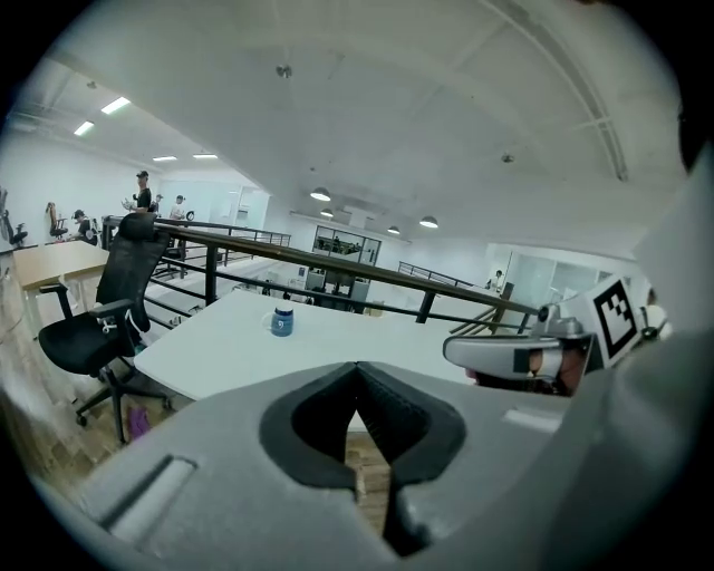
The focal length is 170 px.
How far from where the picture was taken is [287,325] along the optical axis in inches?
21.22

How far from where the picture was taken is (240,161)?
243.1 cm

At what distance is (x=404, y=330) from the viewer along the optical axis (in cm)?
89.5

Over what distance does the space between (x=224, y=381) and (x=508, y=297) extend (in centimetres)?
479.7

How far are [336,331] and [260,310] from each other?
1.110 ft

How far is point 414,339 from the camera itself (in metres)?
0.816

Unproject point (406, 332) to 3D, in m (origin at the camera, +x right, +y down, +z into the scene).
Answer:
(0.268, 0.274, 0.869)

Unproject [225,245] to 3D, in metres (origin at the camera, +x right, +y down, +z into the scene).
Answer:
(-0.753, -0.210, 0.817)

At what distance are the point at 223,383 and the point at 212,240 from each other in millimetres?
871

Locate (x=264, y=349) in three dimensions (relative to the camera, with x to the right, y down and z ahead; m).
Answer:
(-0.280, 0.206, 0.457)

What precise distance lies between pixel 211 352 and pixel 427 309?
116.4 cm

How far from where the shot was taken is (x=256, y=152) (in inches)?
101.53

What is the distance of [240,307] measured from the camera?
2.053ft

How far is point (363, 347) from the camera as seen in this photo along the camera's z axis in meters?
0.633

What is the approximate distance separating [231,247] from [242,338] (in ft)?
2.083

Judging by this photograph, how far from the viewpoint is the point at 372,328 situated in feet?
2.685

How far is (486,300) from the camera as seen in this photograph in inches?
44.79
